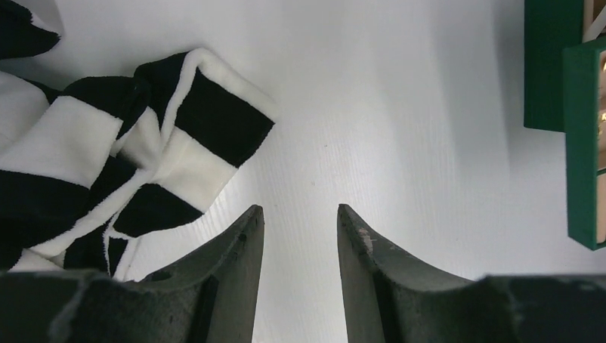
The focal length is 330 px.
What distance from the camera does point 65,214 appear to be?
0.20m

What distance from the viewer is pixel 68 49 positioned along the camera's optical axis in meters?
0.26

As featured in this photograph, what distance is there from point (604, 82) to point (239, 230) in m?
0.26

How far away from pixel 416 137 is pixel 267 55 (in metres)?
0.17

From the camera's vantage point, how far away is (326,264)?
0.35 m

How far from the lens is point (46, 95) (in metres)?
0.23

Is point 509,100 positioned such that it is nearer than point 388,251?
No

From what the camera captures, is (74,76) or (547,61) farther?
(547,61)

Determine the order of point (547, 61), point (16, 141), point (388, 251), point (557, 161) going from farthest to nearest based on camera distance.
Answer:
point (557, 161) > point (547, 61) > point (16, 141) > point (388, 251)

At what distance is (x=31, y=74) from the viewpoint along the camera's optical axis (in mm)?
260

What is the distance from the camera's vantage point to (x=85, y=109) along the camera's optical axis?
20.9 cm

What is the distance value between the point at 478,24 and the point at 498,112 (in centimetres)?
9.4

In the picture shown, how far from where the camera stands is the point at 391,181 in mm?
342

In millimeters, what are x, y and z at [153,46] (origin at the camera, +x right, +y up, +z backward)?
(-126, 105, -272)

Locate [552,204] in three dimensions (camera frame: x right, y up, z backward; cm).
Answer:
(30.1, -4.0, -38.9)

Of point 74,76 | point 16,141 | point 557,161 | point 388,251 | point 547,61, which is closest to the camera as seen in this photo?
point 388,251

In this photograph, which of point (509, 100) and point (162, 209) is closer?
point (162, 209)

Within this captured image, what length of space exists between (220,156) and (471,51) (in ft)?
0.88

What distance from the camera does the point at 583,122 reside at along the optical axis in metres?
0.23

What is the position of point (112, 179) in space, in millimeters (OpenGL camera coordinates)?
(-135, -6, -230)

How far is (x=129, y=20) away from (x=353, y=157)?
0.23 metres

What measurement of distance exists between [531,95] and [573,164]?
12.5 centimetres

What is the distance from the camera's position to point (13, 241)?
218 mm
